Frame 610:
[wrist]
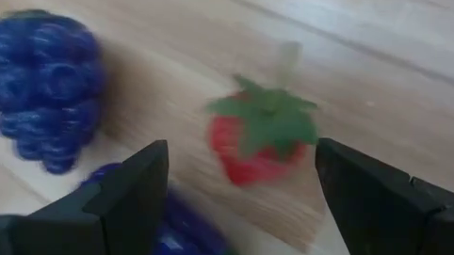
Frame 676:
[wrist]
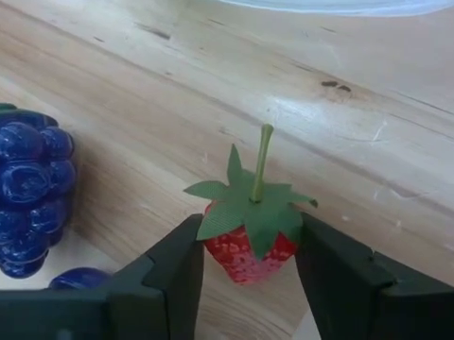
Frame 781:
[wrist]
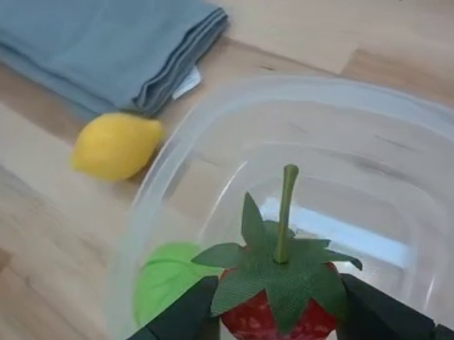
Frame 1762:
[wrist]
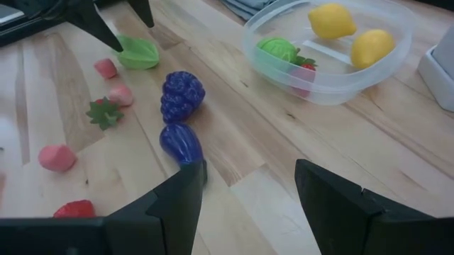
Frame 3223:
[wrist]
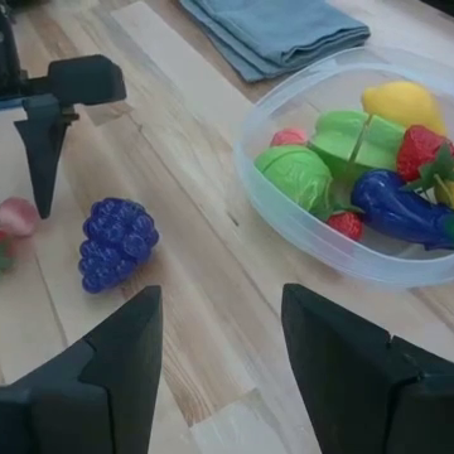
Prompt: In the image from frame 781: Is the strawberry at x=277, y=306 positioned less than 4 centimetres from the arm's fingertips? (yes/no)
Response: yes

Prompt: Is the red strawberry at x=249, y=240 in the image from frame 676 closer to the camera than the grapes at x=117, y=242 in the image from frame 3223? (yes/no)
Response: yes

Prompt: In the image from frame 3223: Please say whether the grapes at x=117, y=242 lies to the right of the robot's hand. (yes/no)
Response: no

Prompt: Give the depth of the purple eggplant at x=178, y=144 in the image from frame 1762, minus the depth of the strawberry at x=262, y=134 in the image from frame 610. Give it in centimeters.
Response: 11.1 centimetres

